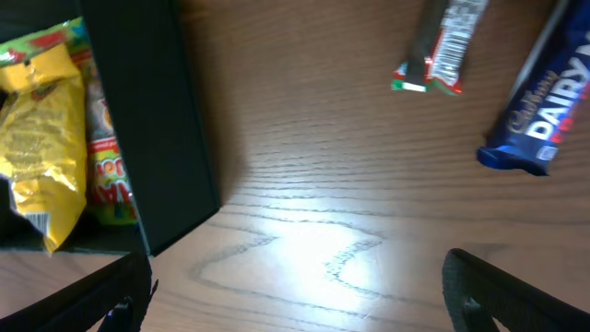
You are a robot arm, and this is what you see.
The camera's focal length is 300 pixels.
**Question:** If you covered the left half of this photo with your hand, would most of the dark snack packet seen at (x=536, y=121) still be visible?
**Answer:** yes

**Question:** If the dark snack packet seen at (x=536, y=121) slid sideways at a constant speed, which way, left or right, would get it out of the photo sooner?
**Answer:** right

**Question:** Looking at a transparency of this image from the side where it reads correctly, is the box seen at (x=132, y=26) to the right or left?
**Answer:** left

